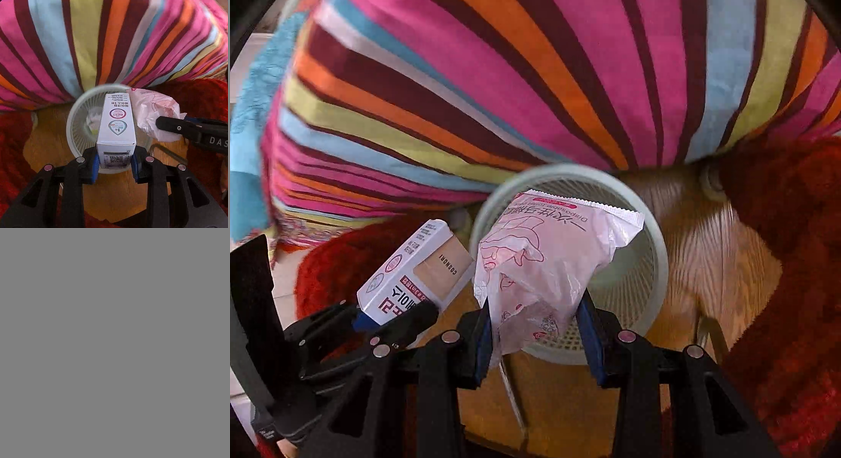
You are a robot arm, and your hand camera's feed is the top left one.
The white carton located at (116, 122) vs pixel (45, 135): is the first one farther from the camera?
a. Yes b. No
b
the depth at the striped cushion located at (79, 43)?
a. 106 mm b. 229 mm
a
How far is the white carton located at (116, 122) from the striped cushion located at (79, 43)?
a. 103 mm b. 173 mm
a
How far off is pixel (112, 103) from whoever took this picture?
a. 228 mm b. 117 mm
b
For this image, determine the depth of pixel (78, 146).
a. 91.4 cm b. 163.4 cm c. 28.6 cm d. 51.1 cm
c
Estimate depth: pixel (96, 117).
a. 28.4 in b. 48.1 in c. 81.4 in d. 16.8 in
d
